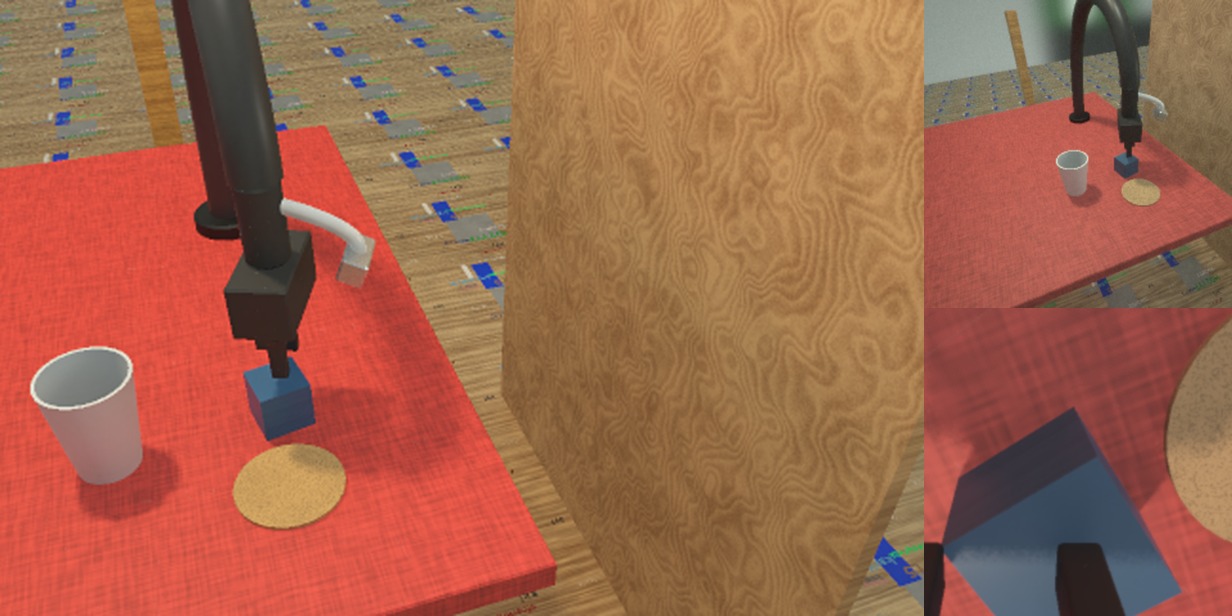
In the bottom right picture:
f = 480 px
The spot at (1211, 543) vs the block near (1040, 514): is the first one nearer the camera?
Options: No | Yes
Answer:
No
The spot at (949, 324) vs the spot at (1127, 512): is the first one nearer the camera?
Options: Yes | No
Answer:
No
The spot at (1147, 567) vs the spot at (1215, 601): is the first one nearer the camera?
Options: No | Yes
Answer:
Yes
